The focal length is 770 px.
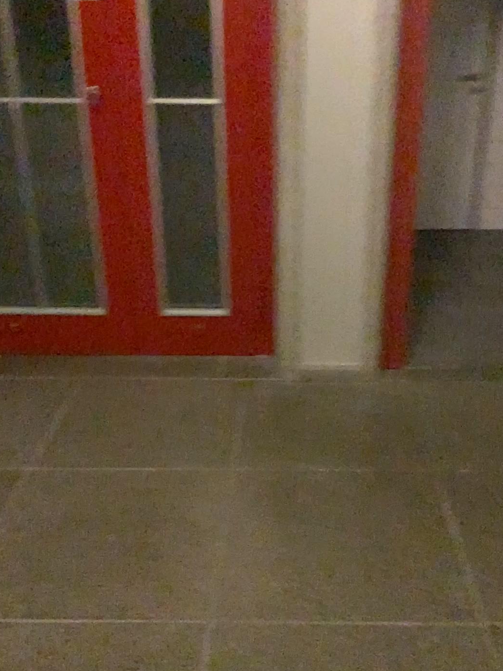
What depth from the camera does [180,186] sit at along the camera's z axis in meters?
3.15

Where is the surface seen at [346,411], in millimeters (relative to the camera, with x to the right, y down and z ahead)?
(360, 286, 2874)

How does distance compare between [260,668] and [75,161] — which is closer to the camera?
[260,668]

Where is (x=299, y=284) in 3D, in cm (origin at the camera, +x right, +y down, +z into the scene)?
(19, -20, 301)

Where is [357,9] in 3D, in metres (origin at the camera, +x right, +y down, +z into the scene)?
(0.37, -1.12, 2.63)

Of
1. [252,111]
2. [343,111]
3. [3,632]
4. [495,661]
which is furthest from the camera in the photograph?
[252,111]

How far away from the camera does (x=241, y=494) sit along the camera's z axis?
7.86ft

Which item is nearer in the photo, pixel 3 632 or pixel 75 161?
pixel 3 632

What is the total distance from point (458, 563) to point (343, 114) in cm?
160

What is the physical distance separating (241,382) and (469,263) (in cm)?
209

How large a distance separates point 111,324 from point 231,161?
2.89 ft

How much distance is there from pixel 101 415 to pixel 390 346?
1.21 meters

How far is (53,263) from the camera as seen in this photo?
3307 mm

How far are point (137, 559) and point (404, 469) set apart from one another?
922 mm

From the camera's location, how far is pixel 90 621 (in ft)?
6.23

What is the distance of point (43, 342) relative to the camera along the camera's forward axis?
11.1ft

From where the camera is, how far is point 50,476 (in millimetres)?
2500

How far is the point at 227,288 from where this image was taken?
330 centimetres

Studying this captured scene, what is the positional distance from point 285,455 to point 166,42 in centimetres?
163

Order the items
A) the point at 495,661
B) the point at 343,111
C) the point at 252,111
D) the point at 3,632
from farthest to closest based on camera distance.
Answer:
the point at 252,111
the point at 343,111
the point at 3,632
the point at 495,661

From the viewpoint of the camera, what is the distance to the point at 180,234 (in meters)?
3.23

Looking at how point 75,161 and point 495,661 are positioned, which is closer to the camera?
point 495,661

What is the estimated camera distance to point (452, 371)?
10.3 ft
